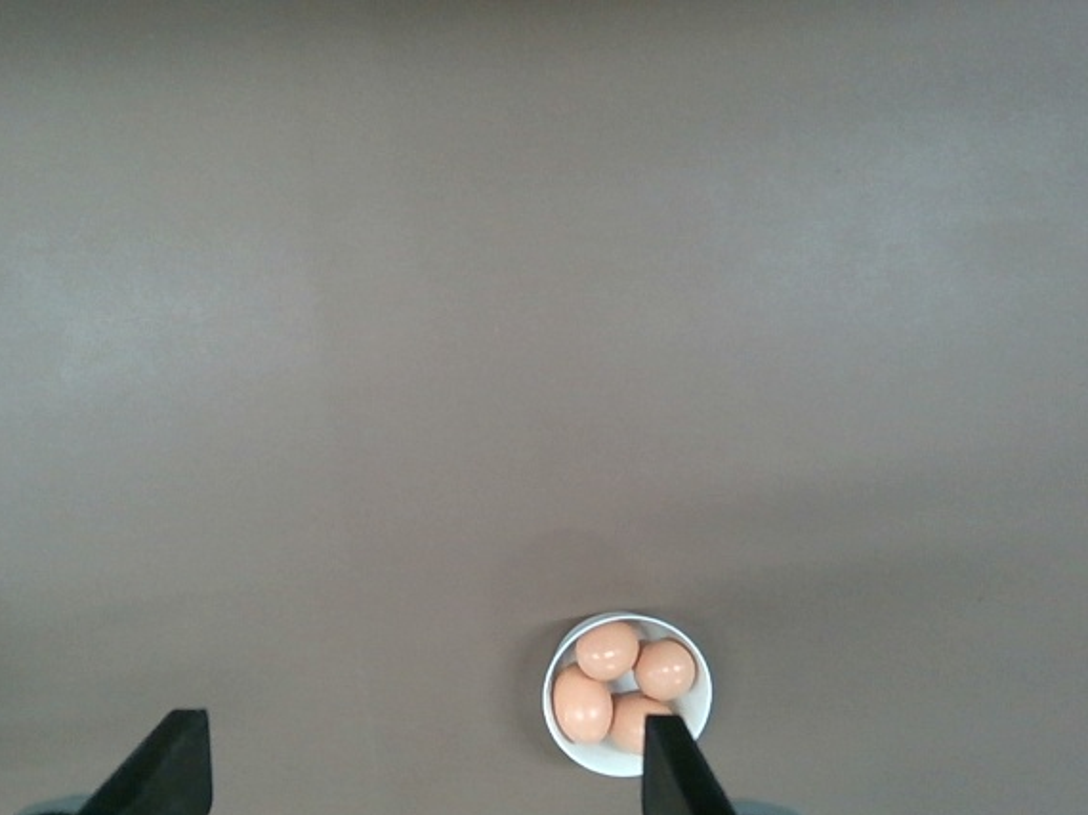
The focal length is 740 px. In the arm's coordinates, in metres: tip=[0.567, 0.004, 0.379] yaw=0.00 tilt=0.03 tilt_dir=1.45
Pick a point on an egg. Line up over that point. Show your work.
Egg: pixel (581, 697)
Going straight down, the gripper lands at: (460, 497)
Offset right in the picture ≈ 0.082 m
Offset up in the picture ≈ -0.136 m
Picture right, in the arm's axes = (cos(yaw), sin(yaw)) = (cos(0.00), sin(0.00)) = (1.000, 0.000)
Picture up, in the arm's axes = (-sin(yaw), cos(yaw)) = (0.000, 1.000)
Move = offset right · picture right + offset up · picture up = 0.082 · (1.000, 0.000) + (-0.136) · (0.000, 1.000) = (0.082, -0.136) m
Goal = tip + move = (0.567, 0.004) + (0.082, -0.136) = (0.649, -0.132) m
Length of the move = √(0.082² + (-0.136)²) = 0.159 m
Already lined up (within 0.02 m)? 0.159 ≥ 0.02, so no
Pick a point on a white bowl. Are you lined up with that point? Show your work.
White bowl: pixel (606, 758)
Going straight down, the gripper lands at: (460, 497)
Offset right in the picture ≈ 0.100 m
Offset up in the picture ≈ -0.182 m
Picture right, in the arm's axes = (cos(yaw), sin(yaw)) = (cos(0.00), sin(0.00)) = (1.000, 0.000)
Picture up, in the arm's axes = (-sin(yaw), cos(yaw)) = (0.000, 1.000)
Move = offset right · picture right + offset up · picture up = 0.100 · (1.000, 0.000) + (-0.182) · (0.000, 1.000) = (0.100, -0.182) m
Goal = tip + move = (0.567, 0.004) + (0.100, -0.182) = (0.667, -0.178) m
Length of the move = √(0.100² + (-0.182)²) = 0.208 m
Lined up (within 0.02 m)? 0.208 ≥ 0.02, so no
